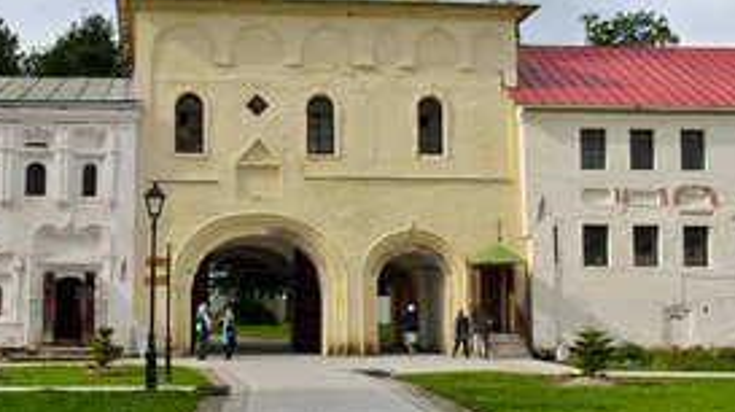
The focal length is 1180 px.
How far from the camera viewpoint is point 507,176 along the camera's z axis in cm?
3086

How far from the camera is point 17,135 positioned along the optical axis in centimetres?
2955

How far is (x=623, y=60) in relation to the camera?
33.6 m

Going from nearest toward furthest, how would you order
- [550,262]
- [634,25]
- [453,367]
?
[453,367] → [550,262] → [634,25]

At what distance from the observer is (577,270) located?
30159 mm

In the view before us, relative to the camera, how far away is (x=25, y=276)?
2900 centimetres

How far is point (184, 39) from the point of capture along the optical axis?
30.4m

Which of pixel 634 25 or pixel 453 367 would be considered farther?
pixel 634 25

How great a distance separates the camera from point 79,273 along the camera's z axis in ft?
95.7

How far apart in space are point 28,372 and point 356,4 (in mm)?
13379

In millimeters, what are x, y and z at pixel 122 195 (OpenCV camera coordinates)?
(-6143, -272, 29385)

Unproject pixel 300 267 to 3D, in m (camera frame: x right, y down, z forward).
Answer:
(-1.82, 1.65, 31.79)

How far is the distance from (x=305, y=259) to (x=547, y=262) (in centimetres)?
633

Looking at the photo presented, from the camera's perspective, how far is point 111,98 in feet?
99.7

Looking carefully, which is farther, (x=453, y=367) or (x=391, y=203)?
(x=391, y=203)

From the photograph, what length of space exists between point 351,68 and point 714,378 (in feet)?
42.6

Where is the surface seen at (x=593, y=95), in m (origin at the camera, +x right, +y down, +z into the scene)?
(5.90, -2.90, 31.10)

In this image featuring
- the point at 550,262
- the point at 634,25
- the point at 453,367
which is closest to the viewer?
the point at 453,367

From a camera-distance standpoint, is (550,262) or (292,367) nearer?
(292,367)

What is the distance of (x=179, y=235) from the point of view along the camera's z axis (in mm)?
29497

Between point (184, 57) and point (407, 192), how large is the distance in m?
6.76

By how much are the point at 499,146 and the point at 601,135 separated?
8.64ft

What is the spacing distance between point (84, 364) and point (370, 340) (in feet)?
24.5
